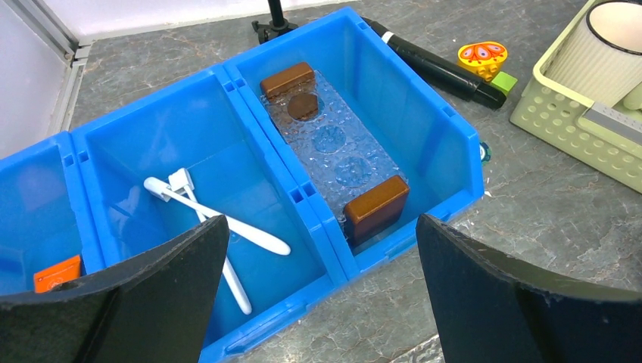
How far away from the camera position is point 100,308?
0.211 ft

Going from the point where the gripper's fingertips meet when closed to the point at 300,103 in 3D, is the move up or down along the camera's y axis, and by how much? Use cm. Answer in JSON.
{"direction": "up", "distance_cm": 10.2}

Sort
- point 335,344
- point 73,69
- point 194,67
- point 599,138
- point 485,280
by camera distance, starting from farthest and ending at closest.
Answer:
point 73,69, point 194,67, point 599,138, point 335,344, point 485,280

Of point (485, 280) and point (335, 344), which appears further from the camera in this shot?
point (335, 344)

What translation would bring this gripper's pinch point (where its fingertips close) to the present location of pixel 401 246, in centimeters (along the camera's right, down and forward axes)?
(7.1, 3.9, 15.0)

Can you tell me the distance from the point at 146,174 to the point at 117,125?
0.253 ft

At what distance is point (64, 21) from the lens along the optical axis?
533 millimetres

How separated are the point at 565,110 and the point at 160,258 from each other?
1.294ft

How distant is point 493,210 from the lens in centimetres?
35.5

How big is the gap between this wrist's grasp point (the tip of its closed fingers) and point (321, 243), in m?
0.102

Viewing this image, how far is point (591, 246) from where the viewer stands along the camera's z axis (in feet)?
1.085

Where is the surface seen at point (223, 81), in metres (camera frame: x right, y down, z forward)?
(-0.098, -0.097, 0.313)

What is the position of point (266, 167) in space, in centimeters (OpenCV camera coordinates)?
(-5.6, -1.4, 30.7)

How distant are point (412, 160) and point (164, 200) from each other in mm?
285

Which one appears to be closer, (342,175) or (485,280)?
(485,280)

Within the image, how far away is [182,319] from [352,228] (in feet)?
0.663

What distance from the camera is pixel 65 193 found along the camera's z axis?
33.1cm

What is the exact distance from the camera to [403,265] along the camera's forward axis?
0.334 m

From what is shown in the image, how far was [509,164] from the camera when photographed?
0.379m

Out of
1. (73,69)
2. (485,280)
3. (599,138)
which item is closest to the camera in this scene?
(485,280)

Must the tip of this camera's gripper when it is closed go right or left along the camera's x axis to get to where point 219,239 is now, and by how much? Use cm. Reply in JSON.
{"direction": "left", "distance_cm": 4.2}

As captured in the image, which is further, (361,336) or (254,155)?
(254,155)

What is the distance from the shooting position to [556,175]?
369 millimetres

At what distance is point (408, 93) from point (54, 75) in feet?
1.885

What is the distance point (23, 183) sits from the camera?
299 mm

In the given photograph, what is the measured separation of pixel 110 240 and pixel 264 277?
5.64 inches

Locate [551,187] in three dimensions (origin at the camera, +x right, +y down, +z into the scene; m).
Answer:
(0.252, 0.005, 0.363)
